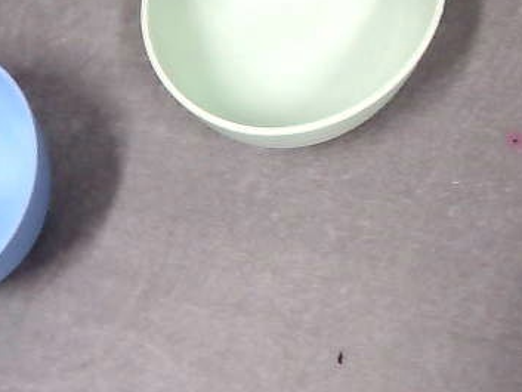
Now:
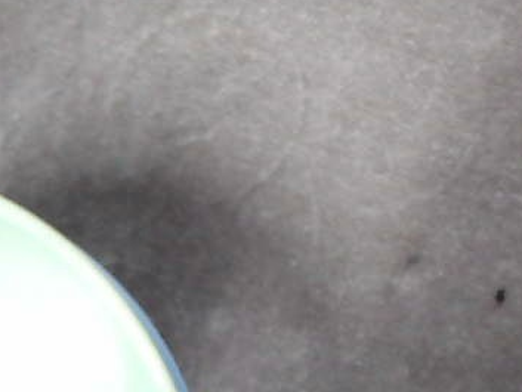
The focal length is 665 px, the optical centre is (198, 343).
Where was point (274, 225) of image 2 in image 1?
[98, 74]
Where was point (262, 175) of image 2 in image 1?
[90, 52]
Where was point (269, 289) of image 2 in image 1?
[99, 104]
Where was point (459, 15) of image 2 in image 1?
out of view
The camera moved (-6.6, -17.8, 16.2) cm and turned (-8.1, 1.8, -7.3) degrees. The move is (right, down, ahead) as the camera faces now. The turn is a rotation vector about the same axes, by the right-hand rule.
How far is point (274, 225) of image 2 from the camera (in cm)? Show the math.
Match in image 1: (98, 74)
Lens distortion: small
Corrected for the turn = (98, 74) rotated by (8.1, -1.8, 7.3) degrees = (113, -57)
Parallax in y = -57 - 225 = -282 px
Pixels from centre = -57 - 343 = -400 px
Depth = (focal length · move down - pixels from centre · move ahead) / parallax = (665 · (-17.8) - (-400) · 16.2) / (-282) = (-11837 - (-6480)) / (-282) = -5357 / (-282) = 19.0 cm
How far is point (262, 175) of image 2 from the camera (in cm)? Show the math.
Match in image 1: (90, 52)
Lens distortion: small
Corrected for the turn = (90, 52) rotated by (8.1, -1.8, 7.3) degrees = (107, -84)
Parallax in y = -84 - 175 = -259 px
Pixels from centre = -84 - 343 = -427 px
Depth = (focal length · move down - pixels from centre · move ahead) / parallax = (665 · (-17.8) - (-427) · 16.2) / (-259) = (-11837 - (-6917.4)) / (-259) = -4919.6 / (-259) = 19.0 cm
